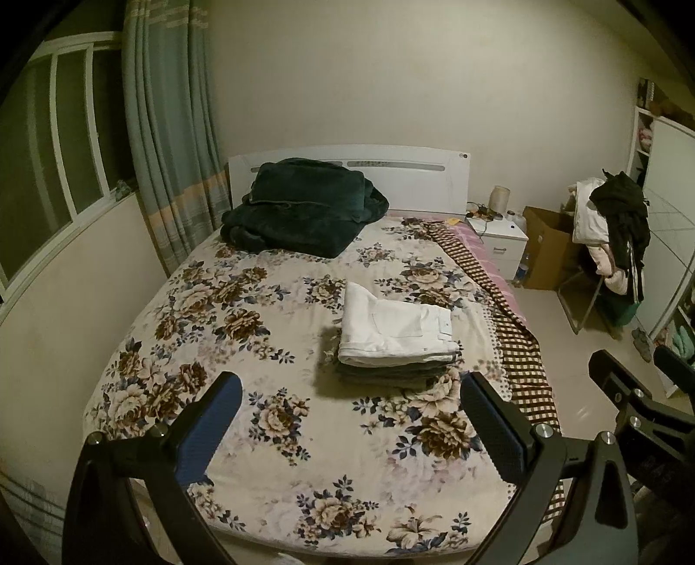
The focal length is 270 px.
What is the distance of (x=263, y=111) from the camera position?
1.510 metres

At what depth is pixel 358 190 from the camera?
159.5cm

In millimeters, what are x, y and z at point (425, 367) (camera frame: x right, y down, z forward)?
(196, 182, 683)

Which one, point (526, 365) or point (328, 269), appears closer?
point (526, 365)

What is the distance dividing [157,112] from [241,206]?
83.6cm

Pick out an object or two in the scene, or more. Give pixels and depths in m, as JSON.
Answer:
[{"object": "checkered cloth", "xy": [517, 343], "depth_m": 0.829}, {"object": "dark green blanket", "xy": [299, 208], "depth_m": 1.392}, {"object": "floral bedspread", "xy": [243, 339], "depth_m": 0.879}]

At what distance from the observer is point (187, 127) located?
1.237m

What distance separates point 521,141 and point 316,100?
1564 millimetres

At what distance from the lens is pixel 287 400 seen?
2.303 ft

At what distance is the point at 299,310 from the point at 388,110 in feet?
4.930

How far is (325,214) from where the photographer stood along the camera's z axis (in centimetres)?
141.2

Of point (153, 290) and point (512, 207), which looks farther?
point (512, 207)

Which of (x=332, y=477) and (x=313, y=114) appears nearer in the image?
(x=332, y=477)

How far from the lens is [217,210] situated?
1734mm

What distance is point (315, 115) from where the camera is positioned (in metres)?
1.544

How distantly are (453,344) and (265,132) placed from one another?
186.1cm

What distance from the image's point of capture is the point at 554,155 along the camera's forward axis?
1505 millimetres

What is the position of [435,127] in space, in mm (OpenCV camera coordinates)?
(589, -1218, 1551)
